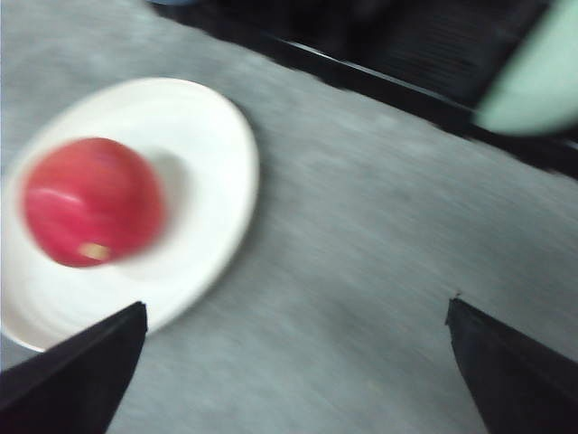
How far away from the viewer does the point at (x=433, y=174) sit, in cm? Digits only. 24.4
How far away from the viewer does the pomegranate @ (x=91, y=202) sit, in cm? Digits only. 22.1
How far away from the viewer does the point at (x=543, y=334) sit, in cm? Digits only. 19.6
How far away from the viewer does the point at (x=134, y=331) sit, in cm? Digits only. 10.5
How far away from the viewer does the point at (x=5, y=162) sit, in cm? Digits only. 35.0
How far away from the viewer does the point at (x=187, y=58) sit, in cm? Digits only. 34.6
